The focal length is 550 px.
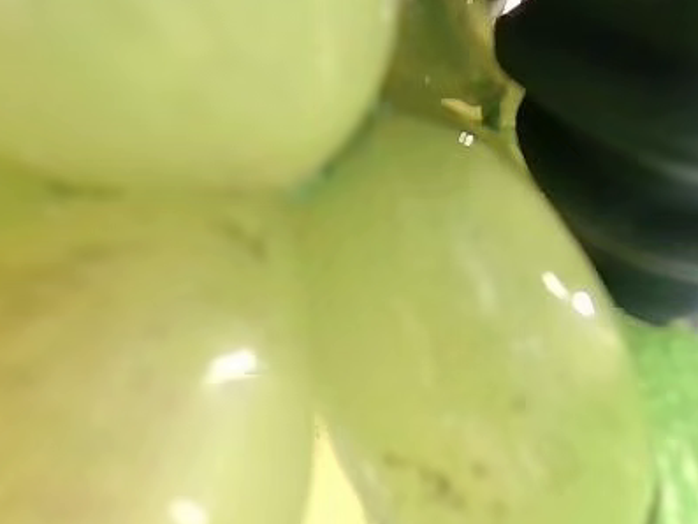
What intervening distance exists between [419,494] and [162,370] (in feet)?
0.108

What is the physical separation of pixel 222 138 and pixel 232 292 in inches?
0.68

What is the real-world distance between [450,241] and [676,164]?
1.04 inches

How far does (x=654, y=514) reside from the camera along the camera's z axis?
2.60 inches

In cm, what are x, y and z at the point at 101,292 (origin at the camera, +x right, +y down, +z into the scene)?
(-2.7, 0.4, 6.6)

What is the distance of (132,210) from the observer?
0.232 feet

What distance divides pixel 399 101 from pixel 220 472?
2.11 inches

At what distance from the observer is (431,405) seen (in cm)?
6.5

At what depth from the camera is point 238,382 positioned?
64mm

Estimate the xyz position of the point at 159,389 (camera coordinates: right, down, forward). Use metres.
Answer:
(-0.020, 0.014, 0.062)

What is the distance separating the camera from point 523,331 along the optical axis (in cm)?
6.3

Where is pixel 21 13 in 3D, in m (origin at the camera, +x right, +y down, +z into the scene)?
(-0.028, -0.022, 0.057)

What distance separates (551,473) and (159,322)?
0.049 metres

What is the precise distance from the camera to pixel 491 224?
2.60 inches

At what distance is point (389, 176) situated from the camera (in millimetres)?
70

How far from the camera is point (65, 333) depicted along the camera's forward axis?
65mm

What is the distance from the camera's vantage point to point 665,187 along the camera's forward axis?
6.0 centimetres
